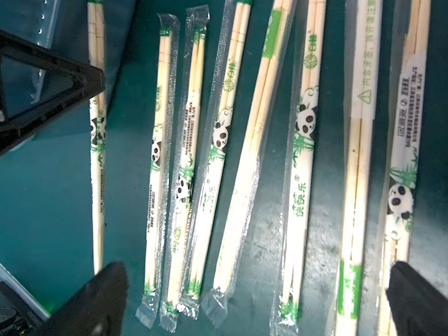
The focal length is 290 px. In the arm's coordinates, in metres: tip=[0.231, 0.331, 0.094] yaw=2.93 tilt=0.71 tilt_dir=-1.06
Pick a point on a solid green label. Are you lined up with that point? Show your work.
Solid green label: pixel (275, 18)
Where the gripper would land, going straight down: (323, 224)
Offset right in the image ≈ -0.027 m
Offset up in the image ≈ 0.116 m
Image right, in the arm's axes = (cos(yaw), sin(yaw)) = (cos(2.93), sin(2.93)) = (-0.978, 0.210)
Image up, in the arm's axes = (-sin(yaw), cos(yaw)) = (-0.210, -0.978)
Move = offset right * image right + offset up * image up = -0.027 * (-0.978, 0.210) + 0.116 * (-0.210, -0.978) = (0.002, -0.119) m
Target = tip + move = (0.231, 0.331) + (0.002, -0.119) = (0.233, 0.212) m
Length of the move = sqrt(0.002^2 + (-0.119)^2) = 0.119 m
Lined up (within 0.02 m)? 0.119 >= 0.02, so no
